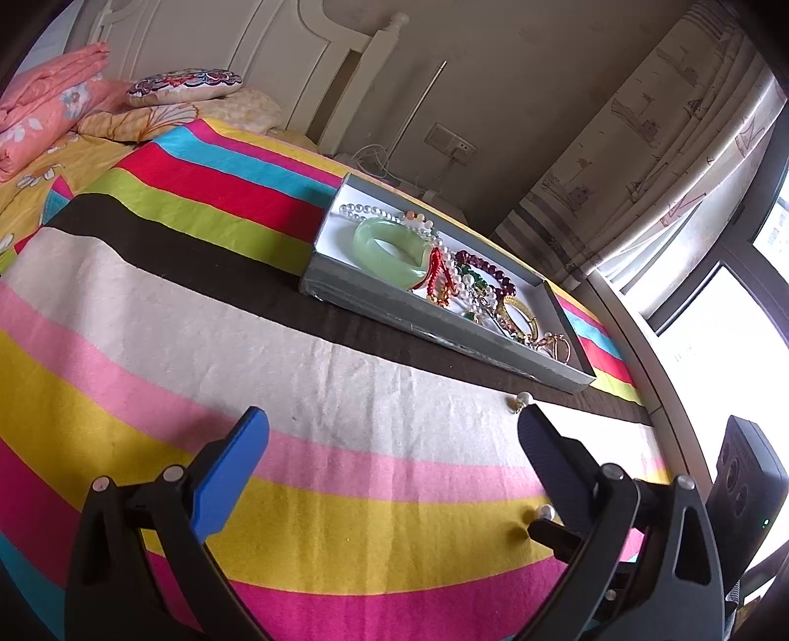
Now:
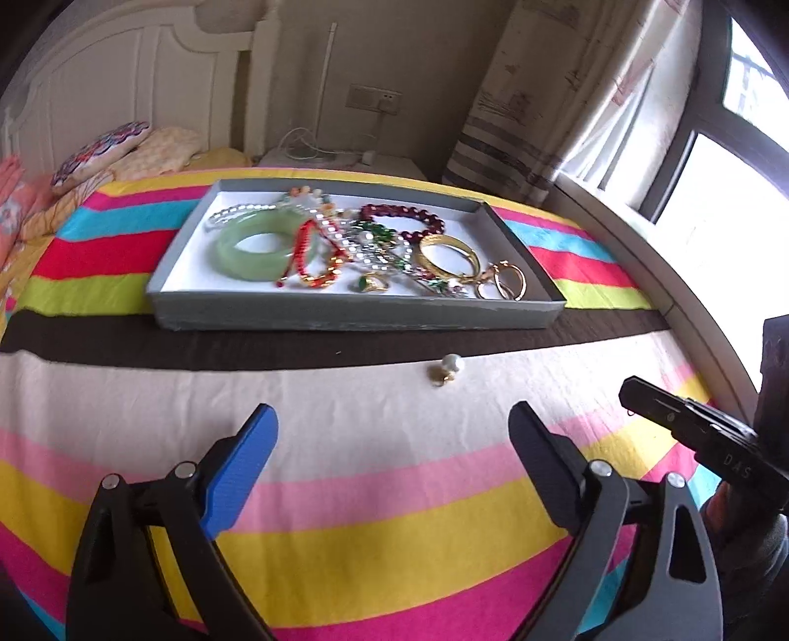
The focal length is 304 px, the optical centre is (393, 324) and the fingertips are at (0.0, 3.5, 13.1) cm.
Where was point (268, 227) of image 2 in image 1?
[392, 238]
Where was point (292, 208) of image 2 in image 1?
[415, 230]
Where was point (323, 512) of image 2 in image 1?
[440, 490]
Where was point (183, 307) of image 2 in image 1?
[343, 282]
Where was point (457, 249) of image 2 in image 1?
[522, 313]
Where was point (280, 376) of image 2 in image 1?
[411, 372]
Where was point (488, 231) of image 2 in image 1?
[542, 306]
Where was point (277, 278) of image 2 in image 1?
[406, 287]
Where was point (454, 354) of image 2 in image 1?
[528, 393]
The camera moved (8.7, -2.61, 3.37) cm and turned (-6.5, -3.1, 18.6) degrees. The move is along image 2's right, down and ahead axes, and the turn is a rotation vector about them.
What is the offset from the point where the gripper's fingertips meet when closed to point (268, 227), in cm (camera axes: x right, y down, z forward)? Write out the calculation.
Same point in image 1: (392, 238)
Lens distortion: too large to triangulate
Estimated depth: about 23.1 cm
Right of the camera: about -10.5 cm
Down from the camera: about -8.2 cm
Offset = (right, down, depth) - fingertips = (-10.5, -8.2, 23.1) - (0.0, 3.5, 13.1) = (-10.5, -11.7, 10.0) cm
Between the fingers? no
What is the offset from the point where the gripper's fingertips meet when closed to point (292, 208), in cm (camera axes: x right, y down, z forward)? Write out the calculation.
Same point in image 1: (415, 230)
Lens distortion: too large to triangulate
Estimated depth: about 22.8 cm
Right of the camera: about -8.3 cm
Down from the camera: about -9.6 cm
Offset = (right, down, depth) - fingertips = (-8.3, -9.6, 22.8) - (0.0, 3.5, 13.1) = (-8.3, -13.1, 9.7) cm
Between the fingers? no
